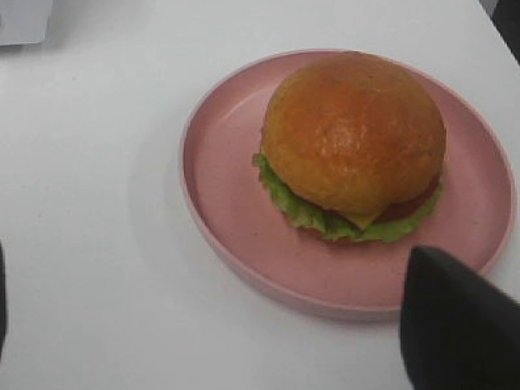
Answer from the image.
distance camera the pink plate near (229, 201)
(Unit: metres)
The camera is 0.405 metres from the pink plate near (229, 201).
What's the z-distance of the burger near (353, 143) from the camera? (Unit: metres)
Around 0.320 metres.
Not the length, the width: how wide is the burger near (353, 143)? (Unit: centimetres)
Something like 9.3 centimetres.
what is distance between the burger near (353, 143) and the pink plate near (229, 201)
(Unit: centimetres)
11.0 centimetres or so.
